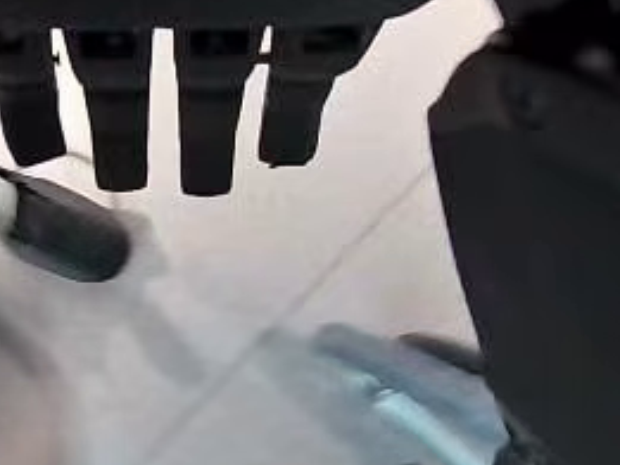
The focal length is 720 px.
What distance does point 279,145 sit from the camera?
0.533 feet

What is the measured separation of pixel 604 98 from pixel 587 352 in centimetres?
2.6

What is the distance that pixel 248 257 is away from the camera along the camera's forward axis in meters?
0.618

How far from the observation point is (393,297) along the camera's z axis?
0.638 metres

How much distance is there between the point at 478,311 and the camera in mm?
82

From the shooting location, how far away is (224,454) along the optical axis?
2.063 ft

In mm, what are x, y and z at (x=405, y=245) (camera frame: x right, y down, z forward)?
(78, 11, 636)

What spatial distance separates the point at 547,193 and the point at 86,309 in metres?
0.573

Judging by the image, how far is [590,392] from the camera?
0.075m

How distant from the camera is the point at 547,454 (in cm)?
8.5

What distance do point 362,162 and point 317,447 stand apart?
0.253 metres

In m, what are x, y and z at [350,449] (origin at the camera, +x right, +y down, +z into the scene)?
(0.035, 0.194, 0.649)

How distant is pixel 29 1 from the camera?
71mm

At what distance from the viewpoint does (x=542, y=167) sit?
66mm

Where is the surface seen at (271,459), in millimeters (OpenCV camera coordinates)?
(-34, 202, 637)
